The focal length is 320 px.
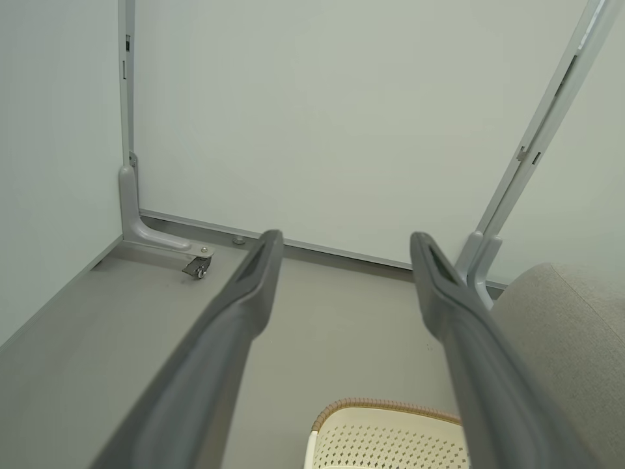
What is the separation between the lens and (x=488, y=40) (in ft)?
2.165

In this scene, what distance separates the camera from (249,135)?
2.587 feet

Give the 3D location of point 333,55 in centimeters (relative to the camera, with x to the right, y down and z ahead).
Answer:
(4.8, -39.9, 69.0)

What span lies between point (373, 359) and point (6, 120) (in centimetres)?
75.4

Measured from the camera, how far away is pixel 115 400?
0.554m

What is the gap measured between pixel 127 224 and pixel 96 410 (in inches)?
15.36

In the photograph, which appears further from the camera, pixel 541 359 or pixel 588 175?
pixel 588 175

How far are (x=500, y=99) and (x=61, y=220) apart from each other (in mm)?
946

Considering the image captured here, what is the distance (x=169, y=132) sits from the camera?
79.0cm

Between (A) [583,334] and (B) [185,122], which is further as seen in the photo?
(B) [185,122]

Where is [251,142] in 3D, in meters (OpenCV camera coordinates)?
(-0.149, -0.228, 0.797)

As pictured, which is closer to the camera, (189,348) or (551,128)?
(189,348)

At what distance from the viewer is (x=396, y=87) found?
0.719m

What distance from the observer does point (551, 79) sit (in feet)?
2.267

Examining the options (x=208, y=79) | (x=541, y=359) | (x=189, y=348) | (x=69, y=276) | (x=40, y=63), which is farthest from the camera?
(x=208, y=79)

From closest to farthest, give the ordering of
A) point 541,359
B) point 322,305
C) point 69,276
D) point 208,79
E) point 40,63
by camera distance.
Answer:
point 40,63 → point 541,359 → point 69,276 → point 208,79 → point 322,305

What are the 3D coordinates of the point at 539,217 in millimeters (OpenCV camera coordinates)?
(658, -49, 866)

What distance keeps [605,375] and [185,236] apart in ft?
3.212

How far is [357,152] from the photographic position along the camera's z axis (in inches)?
31.46

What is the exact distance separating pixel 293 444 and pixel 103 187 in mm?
608

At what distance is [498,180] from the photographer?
32.32 inches

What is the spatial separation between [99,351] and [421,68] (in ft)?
2.913

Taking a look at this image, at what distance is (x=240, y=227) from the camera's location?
0.919 metres
